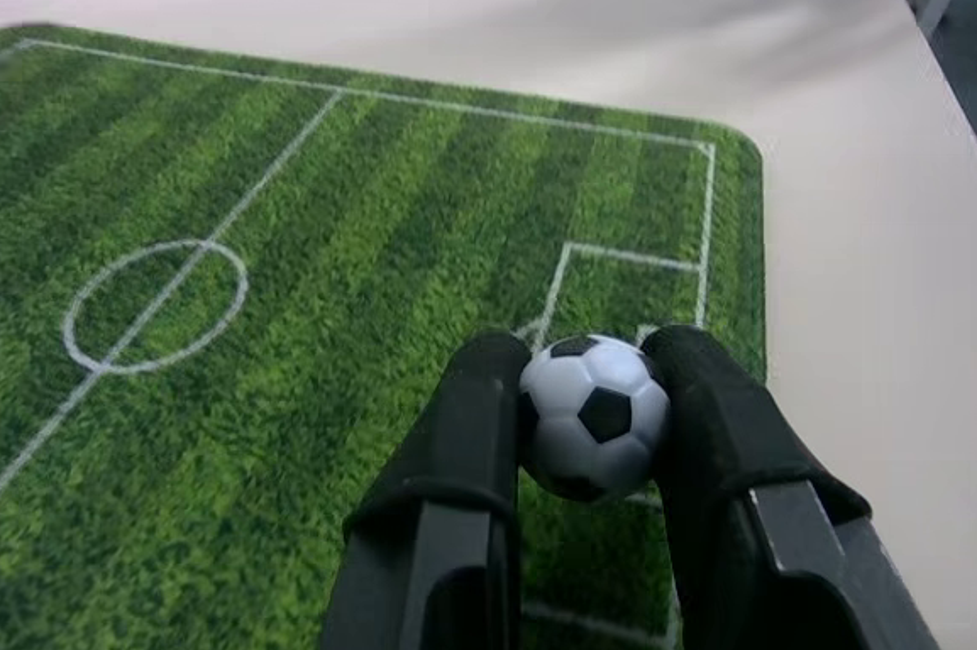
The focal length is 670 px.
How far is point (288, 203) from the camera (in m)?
0.15
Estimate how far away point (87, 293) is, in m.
0.13
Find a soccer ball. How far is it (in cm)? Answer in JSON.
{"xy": [593, 412], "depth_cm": 8.2}
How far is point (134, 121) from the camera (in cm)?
17.5
